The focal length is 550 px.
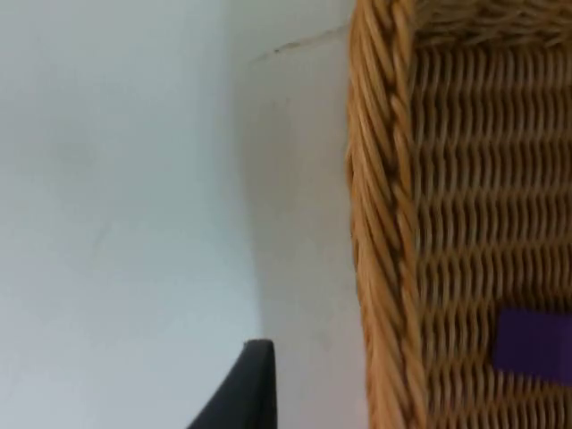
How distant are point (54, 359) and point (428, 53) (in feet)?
0.620

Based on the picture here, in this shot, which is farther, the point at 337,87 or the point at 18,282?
the point at 337,87

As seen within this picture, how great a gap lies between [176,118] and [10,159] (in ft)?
0.189

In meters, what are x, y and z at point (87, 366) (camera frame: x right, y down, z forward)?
(-0.073, 0.051, 0.199)

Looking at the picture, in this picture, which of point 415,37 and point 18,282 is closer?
point 18,282

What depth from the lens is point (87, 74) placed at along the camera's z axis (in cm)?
19.1

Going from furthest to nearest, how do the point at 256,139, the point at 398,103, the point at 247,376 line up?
1. the point at 256,139
2. the point at 398,103
3. the point at 247,376

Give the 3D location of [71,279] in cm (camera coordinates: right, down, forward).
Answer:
(-7.7, 1.9, 19.5)

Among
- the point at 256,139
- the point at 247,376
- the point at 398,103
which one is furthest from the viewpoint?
the point at 256,139

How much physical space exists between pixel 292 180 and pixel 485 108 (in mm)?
94

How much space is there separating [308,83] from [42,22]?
0.098m

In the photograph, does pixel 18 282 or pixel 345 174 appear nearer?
pixel 18 282

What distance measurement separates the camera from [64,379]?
0.647 feet

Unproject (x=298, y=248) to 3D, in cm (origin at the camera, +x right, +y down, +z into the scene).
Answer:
(0.4, 1.0, 22.5)

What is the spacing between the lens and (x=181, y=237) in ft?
0.681

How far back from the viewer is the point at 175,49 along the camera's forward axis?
0.660ft

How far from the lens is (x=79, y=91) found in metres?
0.191

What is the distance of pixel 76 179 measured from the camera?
0.193 m

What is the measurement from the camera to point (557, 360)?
0.239 m

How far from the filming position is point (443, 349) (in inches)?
9.60

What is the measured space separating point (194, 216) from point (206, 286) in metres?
0.027

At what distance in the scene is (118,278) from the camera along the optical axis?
20.1cm

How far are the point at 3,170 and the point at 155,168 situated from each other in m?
0.049
